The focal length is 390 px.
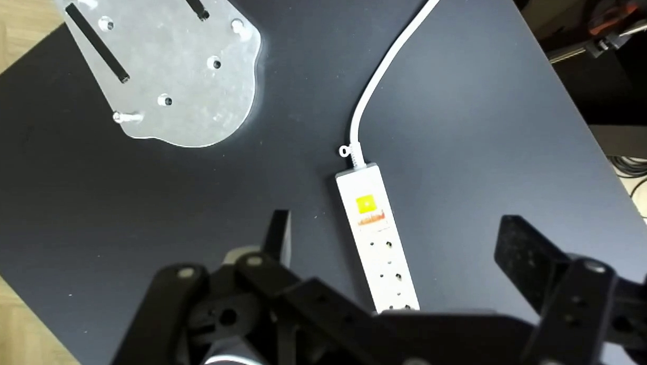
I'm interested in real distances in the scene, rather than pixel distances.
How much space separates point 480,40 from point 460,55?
27mm

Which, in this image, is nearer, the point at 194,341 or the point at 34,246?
the point at 194,341

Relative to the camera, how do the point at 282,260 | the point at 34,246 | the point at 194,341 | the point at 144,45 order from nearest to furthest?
the point at 194,341, the point at 282,260, the point at 144,45, the point at 34,246

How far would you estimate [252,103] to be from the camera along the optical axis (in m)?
0.447

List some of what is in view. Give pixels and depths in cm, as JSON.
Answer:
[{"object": "metal plate", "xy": [189, 70], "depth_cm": 42.5}, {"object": "table", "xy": [485, 122], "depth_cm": 45.3}, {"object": "adapter", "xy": [389, 265], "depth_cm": 44.9}]

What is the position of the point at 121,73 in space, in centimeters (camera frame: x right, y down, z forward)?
(-22.1, -12.0, 42.4)

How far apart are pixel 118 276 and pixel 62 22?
0.306 meters

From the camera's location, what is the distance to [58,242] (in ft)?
1.571

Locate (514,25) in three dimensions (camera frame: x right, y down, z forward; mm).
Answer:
(215, -177, 436)

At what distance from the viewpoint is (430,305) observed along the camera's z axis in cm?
49.1

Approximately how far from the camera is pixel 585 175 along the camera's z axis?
1.524 feet

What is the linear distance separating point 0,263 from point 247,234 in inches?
12.33

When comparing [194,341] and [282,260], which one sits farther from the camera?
[282,260]

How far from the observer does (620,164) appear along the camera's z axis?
1.231 metres

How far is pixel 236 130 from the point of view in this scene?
0.450 meters

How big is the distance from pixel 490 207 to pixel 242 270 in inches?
16.70

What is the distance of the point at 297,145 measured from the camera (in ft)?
1.503

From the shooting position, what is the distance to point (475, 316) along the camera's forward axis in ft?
0.317
